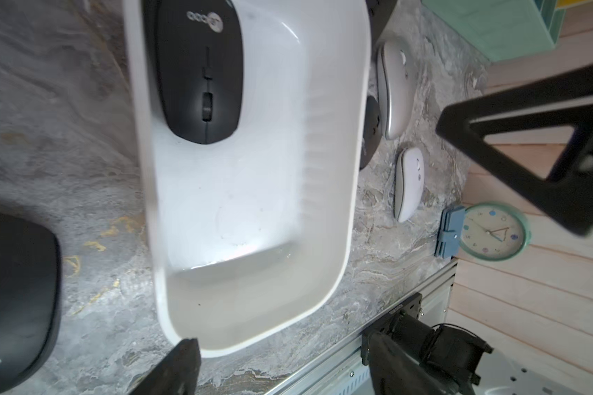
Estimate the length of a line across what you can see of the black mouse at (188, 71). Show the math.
Physical size ≈ 5.5 cm
Opposite edges: (155, 73), (243, 69)
Size in the image = √((243 − 155)² + (73 − 69)²) = 88 px
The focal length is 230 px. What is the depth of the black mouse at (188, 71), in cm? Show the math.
Distance = focal length × physical size ÷ size in the image = 230 × 5.5 ÷ 88 = 14.4 cm
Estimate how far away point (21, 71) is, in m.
0.12
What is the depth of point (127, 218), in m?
0.17
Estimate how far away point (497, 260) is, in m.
0.52
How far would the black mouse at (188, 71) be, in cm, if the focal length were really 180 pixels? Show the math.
Distance = focal length × physical size ÷ size in the image = 180 × 5.5 ÷ 88 = 11.2 cm
